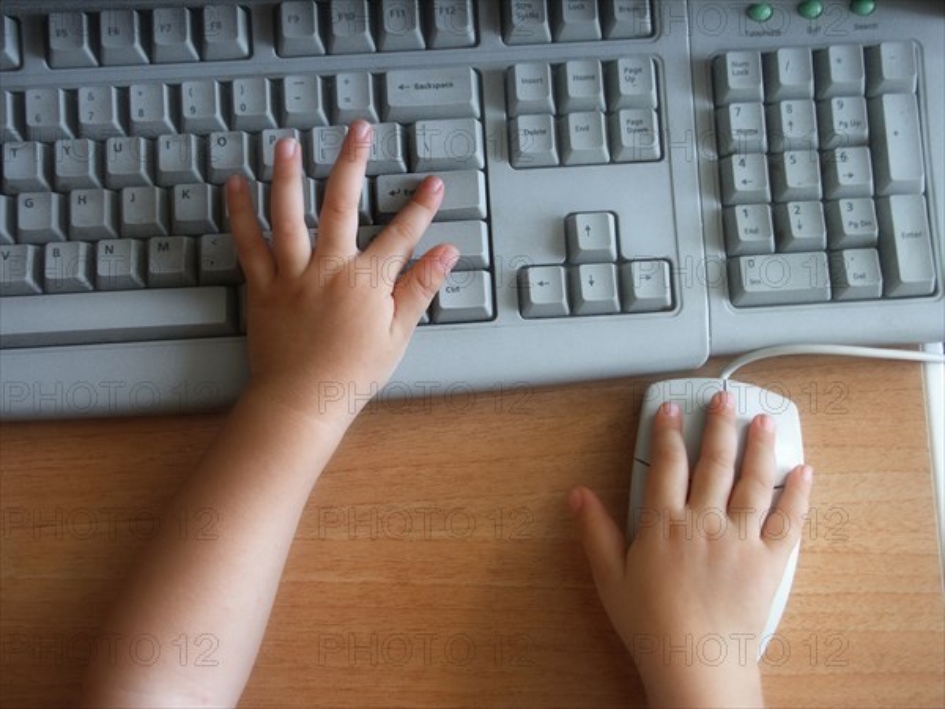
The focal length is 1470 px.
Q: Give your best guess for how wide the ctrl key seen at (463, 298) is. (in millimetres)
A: 24
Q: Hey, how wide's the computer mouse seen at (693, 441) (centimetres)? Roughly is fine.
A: 7
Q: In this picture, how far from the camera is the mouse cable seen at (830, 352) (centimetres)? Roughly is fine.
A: 55
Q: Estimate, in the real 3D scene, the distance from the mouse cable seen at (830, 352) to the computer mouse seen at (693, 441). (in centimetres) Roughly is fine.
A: 6
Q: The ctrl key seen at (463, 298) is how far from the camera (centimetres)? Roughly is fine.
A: 54
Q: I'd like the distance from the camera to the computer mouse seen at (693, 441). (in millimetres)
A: 564
